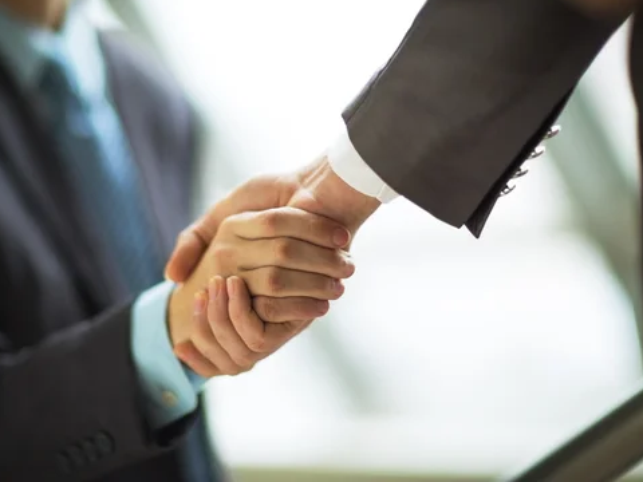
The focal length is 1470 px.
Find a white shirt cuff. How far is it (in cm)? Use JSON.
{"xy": [358, 170], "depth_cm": 109.2}
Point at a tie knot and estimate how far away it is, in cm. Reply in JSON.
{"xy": [60, 82], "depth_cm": 150.0}
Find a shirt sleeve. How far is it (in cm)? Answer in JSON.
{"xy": [161, 360], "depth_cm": 122.1}
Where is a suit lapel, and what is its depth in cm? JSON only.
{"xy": [23, 149], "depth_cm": 143.7}
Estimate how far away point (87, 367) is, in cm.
123.6
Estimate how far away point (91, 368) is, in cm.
123.4
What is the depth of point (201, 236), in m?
1.225
